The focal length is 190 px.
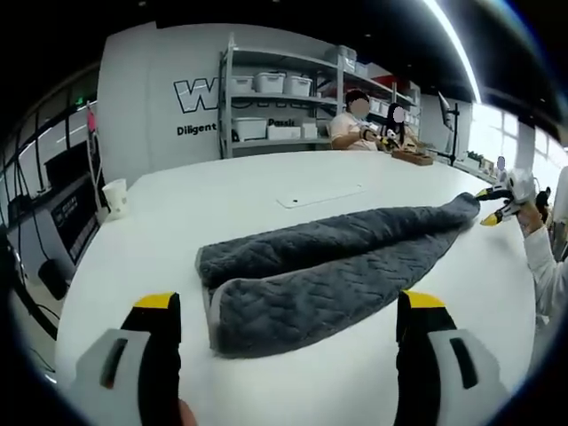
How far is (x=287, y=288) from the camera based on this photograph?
0.588ft

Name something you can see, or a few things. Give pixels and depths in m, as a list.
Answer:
- grey towel (328,271): 0.205 m
- white table (177,230): 0.307 m

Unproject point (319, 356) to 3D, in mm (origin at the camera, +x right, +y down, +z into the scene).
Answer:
(28, 127, 128)

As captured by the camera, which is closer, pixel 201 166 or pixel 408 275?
pixel 408 275

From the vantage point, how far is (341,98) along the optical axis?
84.34 inches

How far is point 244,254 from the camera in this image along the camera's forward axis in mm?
201

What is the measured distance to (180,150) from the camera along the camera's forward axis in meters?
2.09

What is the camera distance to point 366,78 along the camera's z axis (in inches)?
87.82

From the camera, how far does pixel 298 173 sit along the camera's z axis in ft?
2.07

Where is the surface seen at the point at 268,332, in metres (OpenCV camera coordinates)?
(-0.015, 0.099, 0.132)

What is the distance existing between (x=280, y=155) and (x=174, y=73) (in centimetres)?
213.0

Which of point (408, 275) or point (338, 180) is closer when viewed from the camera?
point (408, 275)

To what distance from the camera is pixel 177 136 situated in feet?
6.52

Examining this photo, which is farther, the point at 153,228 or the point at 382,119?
the point at 382,119

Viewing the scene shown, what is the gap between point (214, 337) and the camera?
119 millimetres

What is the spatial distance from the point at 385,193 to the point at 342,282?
392 millimetres

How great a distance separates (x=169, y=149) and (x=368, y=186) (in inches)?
95.42

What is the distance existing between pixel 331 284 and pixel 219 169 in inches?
25.78
